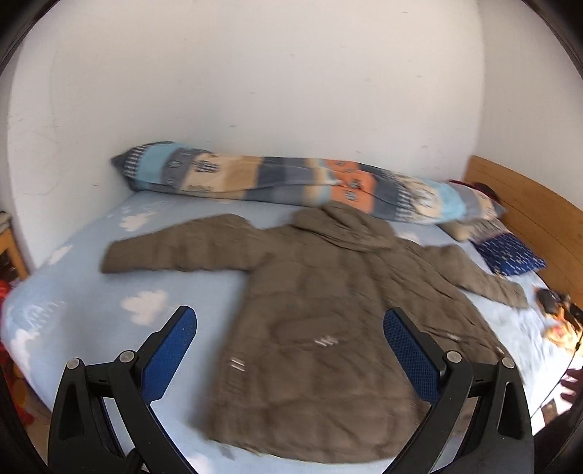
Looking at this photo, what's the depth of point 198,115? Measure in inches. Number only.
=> 42.6
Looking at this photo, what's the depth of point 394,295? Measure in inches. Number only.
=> 15.7
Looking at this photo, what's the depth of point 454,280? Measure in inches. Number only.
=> 18.7
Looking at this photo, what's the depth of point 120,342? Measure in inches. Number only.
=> 10.0
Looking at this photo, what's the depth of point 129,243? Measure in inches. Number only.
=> 16.5
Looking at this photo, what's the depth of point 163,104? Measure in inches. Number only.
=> 35.2
